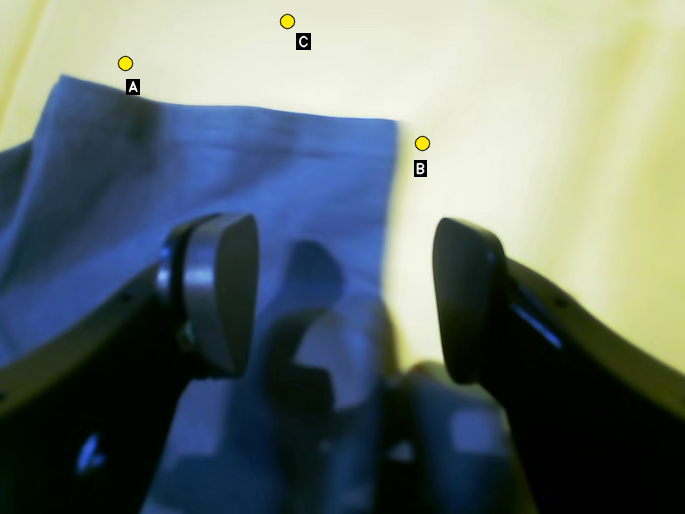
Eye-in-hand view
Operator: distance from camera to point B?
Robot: 16.4 cm.
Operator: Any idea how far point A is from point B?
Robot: 14.2 cm.
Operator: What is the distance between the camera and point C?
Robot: 17.5 cm.
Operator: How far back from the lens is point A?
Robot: 18.1 cm.
